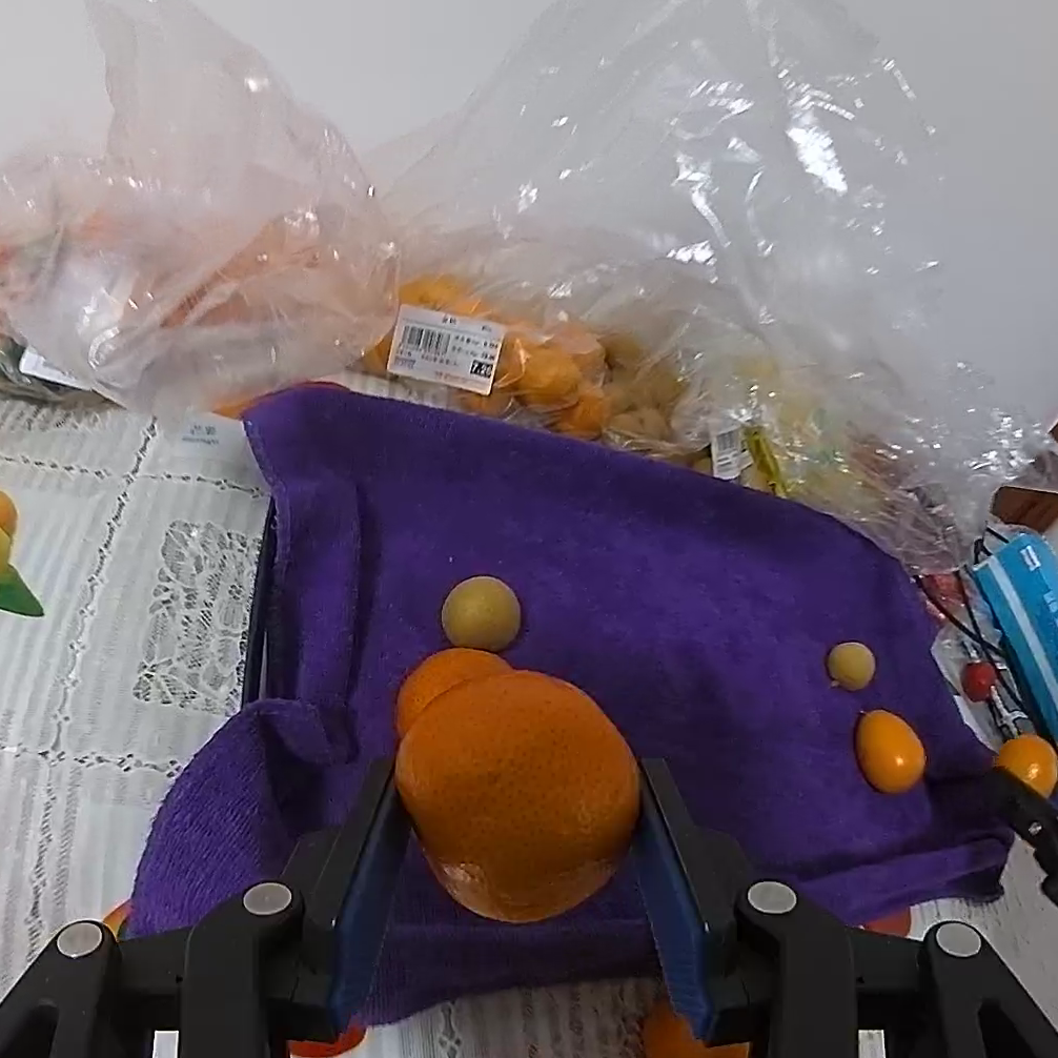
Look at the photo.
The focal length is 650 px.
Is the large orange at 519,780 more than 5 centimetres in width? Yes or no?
No.

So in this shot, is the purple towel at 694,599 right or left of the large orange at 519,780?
right

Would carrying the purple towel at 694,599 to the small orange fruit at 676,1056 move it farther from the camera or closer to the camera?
closer

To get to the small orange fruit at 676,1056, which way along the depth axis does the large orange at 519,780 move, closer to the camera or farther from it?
farther

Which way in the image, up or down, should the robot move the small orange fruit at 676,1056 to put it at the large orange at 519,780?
up

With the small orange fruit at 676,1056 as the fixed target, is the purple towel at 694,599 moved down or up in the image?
down

